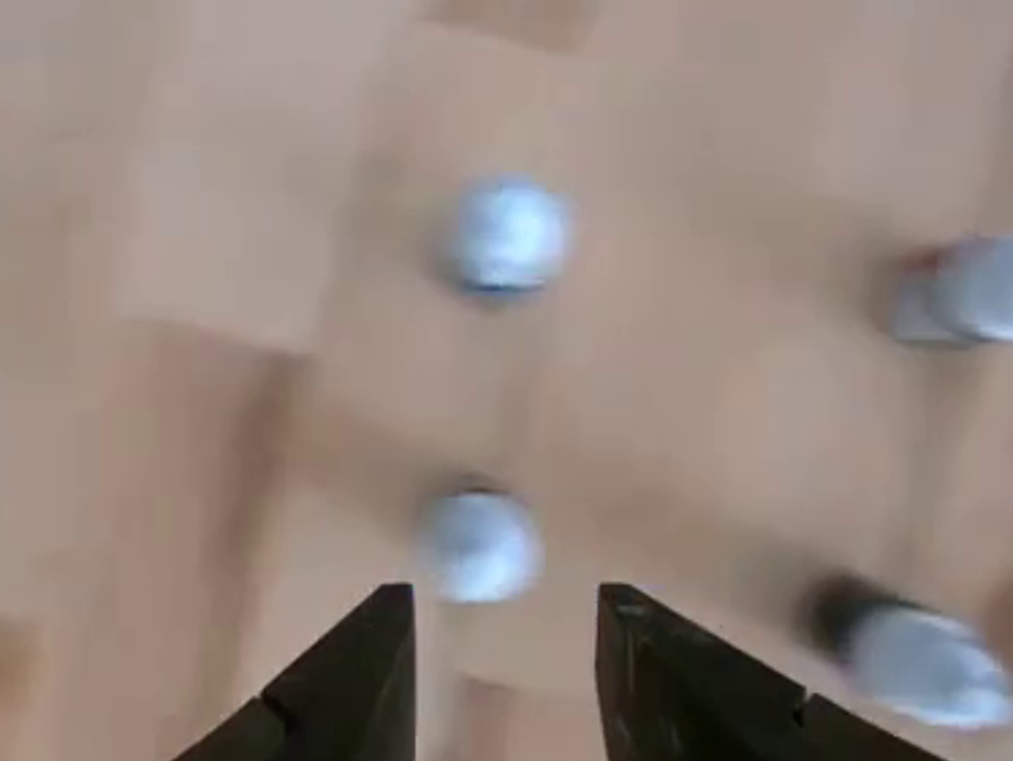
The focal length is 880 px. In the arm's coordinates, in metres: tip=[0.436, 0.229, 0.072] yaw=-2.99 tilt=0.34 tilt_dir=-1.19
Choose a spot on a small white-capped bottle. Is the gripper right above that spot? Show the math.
Small white-capped bottle: at (1008, 289)
Where the gripper would land: (512, 576)
Error right in the image ≈ 0.078 m
Error up in the image ≈ 0.046 m
Image right, in the arm's axes = (cos(yaw), sin(yaw)) = (cos(-2.99), sin(-2.99)) = (-0.989, -0.151)
Image up, in the arm's axes = (-sin(yaw), cos(yaw)) = (0.151, -0.989)
Move = error right × image right + error up × image up = 0.078 × (-0.989, -0.151) + 0.046 × (0.151, -0.989) = (-0.070, -0.057) m
Target = tip + move = (0.436, 0.229) + (-0.070, -0.057) = (0.366, 0.172) m
Length of the move = √((-0.070)² + (-0.057)²) = 0.090 m
Lined up (within 0.02 m)? 0.090 ≥ 0.02, so no
